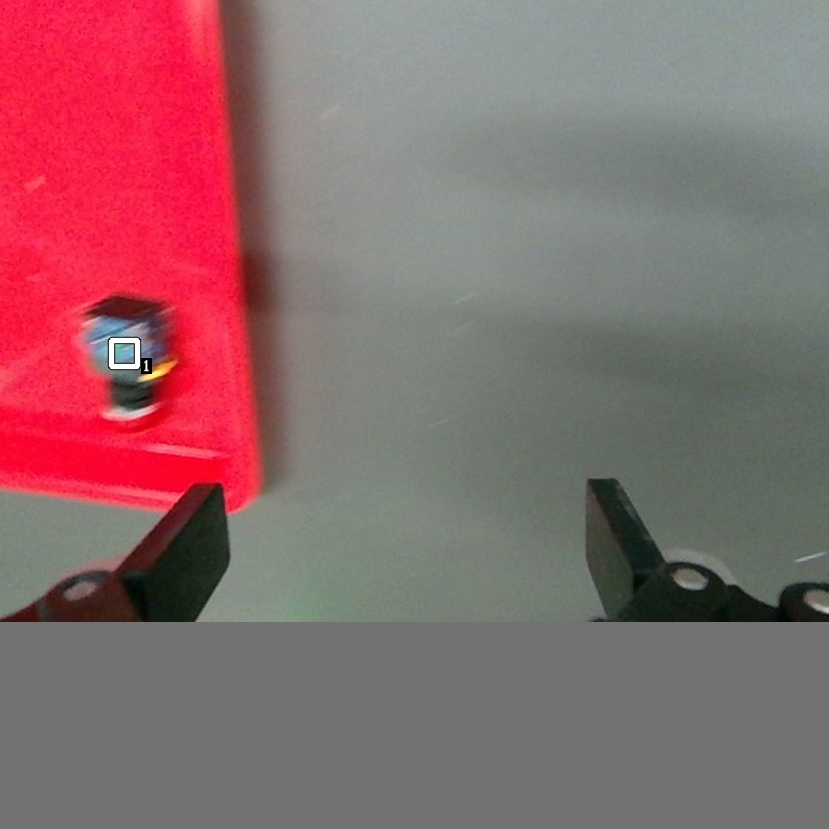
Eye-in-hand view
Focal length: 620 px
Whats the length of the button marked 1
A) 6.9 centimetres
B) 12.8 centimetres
A)
